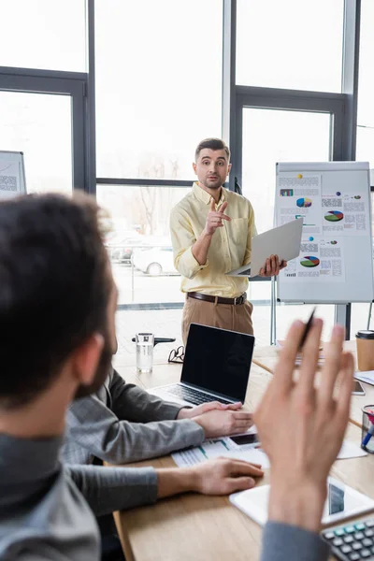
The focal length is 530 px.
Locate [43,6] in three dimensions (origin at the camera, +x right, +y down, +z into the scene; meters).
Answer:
(-0.93, -1.78, 3.46)

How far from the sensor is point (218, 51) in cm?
389

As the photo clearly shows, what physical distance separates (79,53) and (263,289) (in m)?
2.16

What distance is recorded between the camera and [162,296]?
13.2ft

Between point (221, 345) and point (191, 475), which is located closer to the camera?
point (191, 475)

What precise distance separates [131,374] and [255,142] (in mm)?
2544

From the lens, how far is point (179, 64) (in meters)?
3.77

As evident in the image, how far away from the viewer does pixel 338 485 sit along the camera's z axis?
3.56 ft

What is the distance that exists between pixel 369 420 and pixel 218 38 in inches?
131

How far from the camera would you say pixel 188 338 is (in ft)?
5.83

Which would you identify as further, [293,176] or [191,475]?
[293,176]

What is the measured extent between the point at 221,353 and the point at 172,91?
2.63 meters

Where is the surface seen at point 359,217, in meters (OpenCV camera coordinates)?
(1.18, -0.43, 3.66)

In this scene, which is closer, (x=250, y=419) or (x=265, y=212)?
(x=250, y=419)

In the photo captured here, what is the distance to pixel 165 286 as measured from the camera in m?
4.01

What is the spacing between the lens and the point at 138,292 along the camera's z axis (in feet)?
13.2

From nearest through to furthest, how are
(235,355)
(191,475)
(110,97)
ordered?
(191,475)
(235,355)
(110,97)

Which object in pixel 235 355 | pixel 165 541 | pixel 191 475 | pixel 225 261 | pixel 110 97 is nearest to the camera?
pixel 165 541

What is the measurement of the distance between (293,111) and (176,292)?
5.45 feet

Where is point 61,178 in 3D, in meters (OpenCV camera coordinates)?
(-0.85, -0.70, 3.62)

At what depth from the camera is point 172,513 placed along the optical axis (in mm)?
1014

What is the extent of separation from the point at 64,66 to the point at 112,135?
539 mm

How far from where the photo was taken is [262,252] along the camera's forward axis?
2516 mm
